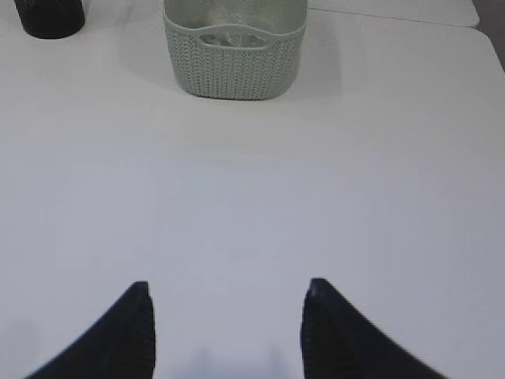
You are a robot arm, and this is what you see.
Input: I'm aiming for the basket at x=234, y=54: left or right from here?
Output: right
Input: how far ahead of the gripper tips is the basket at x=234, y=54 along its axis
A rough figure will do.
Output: 0.37 m
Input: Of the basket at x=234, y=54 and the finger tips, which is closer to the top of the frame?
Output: the basket at x=234, y=54
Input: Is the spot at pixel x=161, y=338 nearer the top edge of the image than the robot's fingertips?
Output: no
